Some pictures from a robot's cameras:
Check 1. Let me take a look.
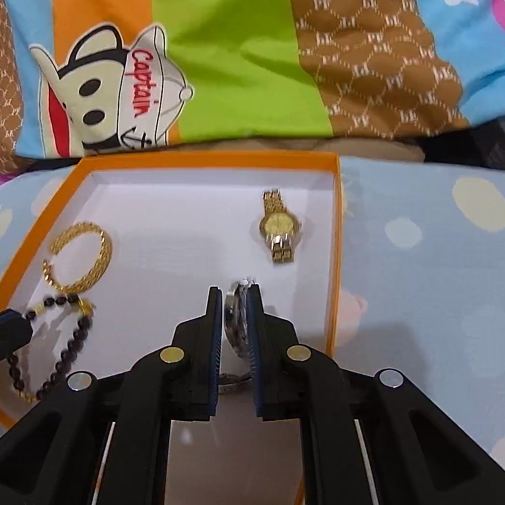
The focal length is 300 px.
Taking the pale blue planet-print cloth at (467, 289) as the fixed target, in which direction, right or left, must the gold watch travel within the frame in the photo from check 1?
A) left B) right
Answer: B
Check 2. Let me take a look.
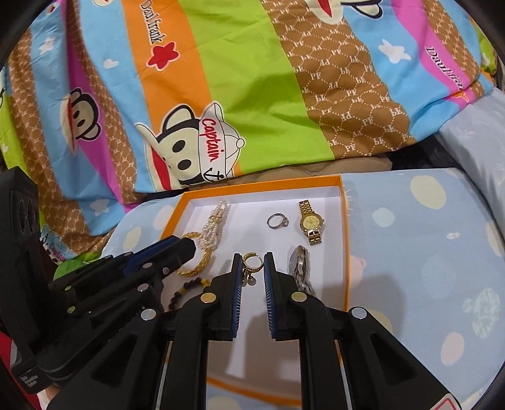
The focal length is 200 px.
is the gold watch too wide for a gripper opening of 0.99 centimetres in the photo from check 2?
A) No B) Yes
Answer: B
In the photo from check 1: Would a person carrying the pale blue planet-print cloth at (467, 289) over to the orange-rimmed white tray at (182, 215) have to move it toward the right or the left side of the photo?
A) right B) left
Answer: B
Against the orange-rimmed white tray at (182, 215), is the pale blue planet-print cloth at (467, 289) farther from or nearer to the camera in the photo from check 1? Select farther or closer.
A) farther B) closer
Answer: B
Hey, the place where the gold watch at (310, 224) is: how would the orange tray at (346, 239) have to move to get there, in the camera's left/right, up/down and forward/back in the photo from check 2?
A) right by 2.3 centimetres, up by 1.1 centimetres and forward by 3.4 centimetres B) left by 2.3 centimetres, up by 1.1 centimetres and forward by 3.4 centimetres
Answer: B
